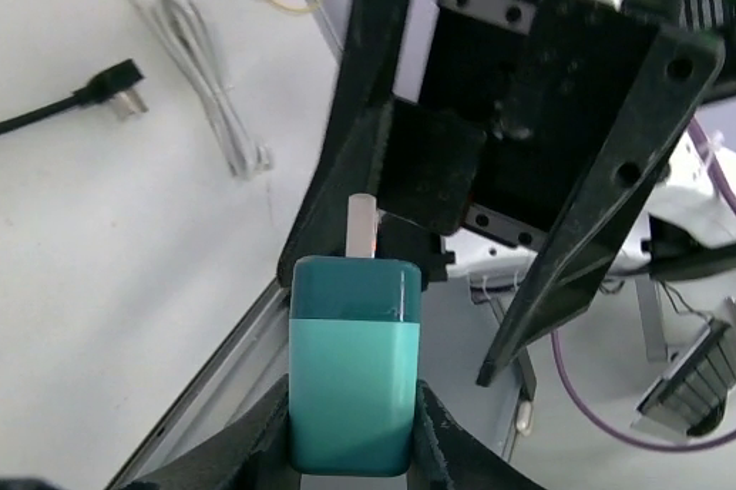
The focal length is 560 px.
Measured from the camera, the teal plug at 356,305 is 114 mm away.
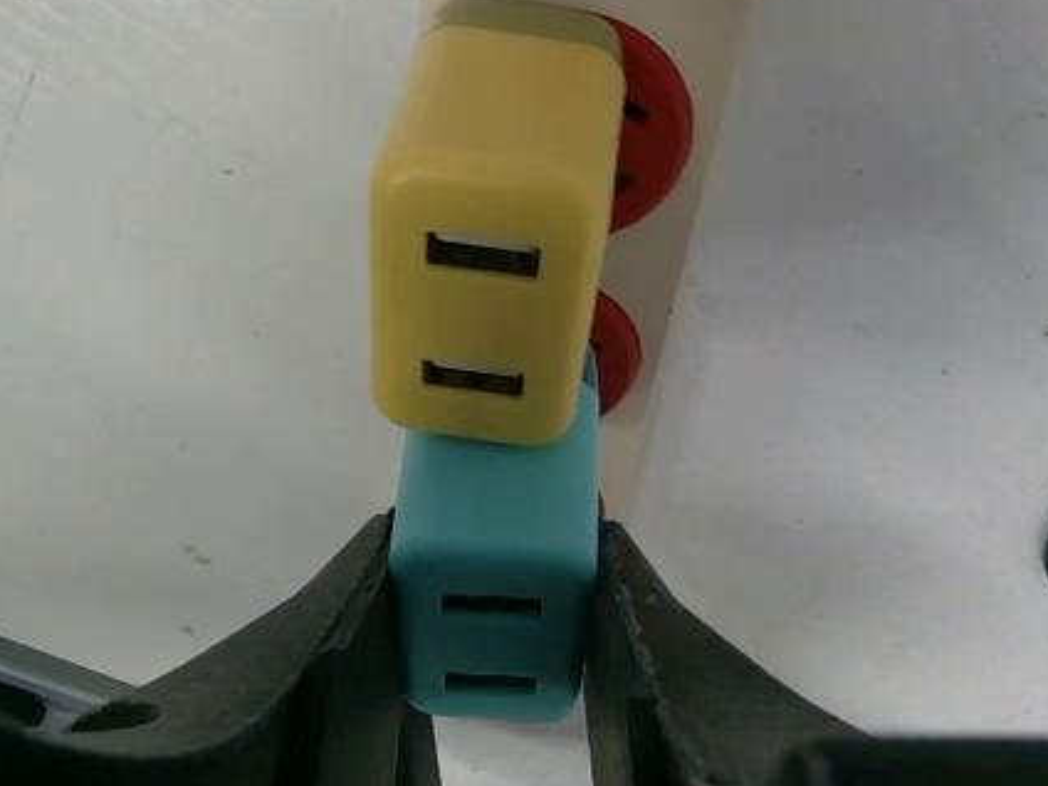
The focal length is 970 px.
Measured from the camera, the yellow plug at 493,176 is 99 mm away.
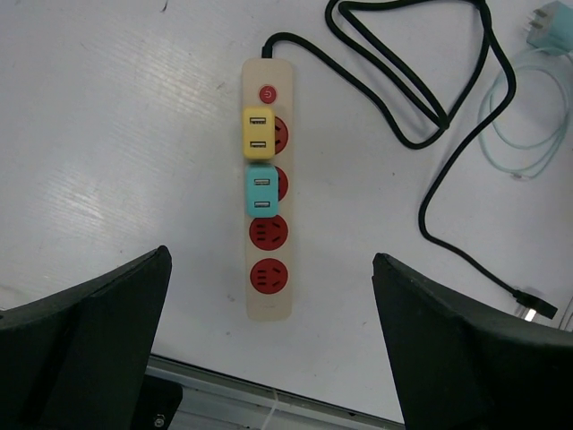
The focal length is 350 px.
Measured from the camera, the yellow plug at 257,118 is 269 mm away.
